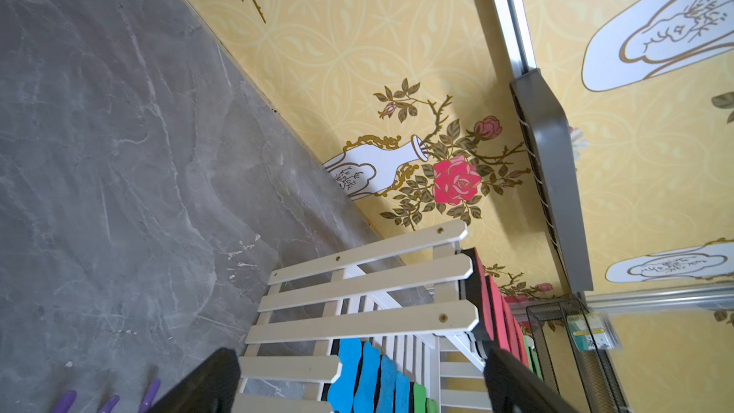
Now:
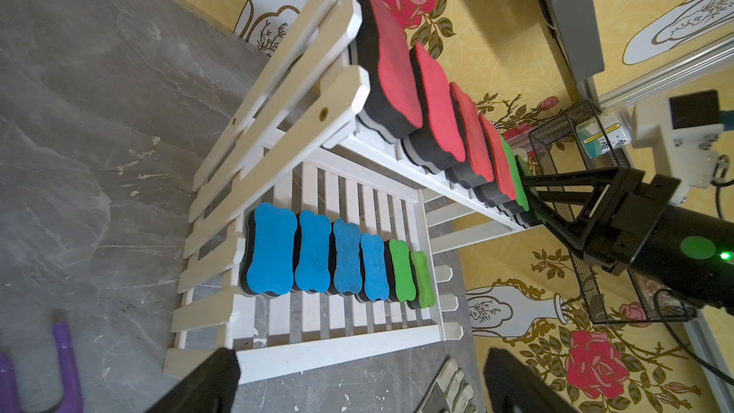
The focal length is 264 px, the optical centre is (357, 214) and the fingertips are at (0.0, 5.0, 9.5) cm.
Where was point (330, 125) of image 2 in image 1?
[448, 328]
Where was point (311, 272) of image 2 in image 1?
[363, 400]
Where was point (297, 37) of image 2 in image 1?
[414, 246]
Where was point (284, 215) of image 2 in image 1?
[355, 343]
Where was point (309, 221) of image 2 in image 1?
[368, 352]
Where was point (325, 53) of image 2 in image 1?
[444, 276]
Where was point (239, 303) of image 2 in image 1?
out of view
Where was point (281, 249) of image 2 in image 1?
[349, 374]
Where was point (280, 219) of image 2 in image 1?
[352, 346]
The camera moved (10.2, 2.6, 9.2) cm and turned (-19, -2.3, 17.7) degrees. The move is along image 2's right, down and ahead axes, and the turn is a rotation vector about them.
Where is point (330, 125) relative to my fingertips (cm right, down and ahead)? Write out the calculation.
Same point in image 1: (448, 328)
Lens distortion: small
With the camera's turn undone = (448, 328) rotated by (19, 2.3, -17.7) degrees = (470, 204)
Disparity in x = 470 - 330 = 140 px
Pixels from centre = 470 - 357 = 113 px
Depth = (focal length * move right - pixels from centre * move ahead) / disparity = (264 * 10.2 - 113 * 9.2) / 140 = (2692.8 - 1039.6) / 140 = 1653.2 / 140 = 11.8 cm
Right of the camera: about -1.2 cm
Down from the camera: about -3.7 cm
Offset = (right, down, depth) - fingertips = (-1.2, -3.7, 11.8) - (0.0, 5.0, 9.5) = (-1.2, -8.7, 2.3) cm
Would closing now pinch that exact spot? no
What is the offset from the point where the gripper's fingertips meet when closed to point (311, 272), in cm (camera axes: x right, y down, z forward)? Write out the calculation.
Same point in image 1: (363, 400)
Lens distortion: small
With the camera's turn undone = (363, 400) rotated by (19, 2.3, -17.7) degrees = (408, 282)
Disparity in x = 408 - 311 = 97 px
Pixels from centre = 408 - 357 = 51 px
Depth = (focal length * move right - pixels from centre * move ahead) / disparity = (264 * 10.2 - 51 * 9.2) / 97 = (2692.8 - 469.2) / 97 = 2223.6 / 97 = 22.9 cm
Right of the camera: about -3.9 cm
Down from the camera: about 4.7 cm
Offset = (right, down, depth) - fingertips = (-3.9, 4.7, 22.9) - (0.0, 5.0, 9.5) = (-3.9, -0.3, 13.4) cm
Would closing now pinch that exact spot? no
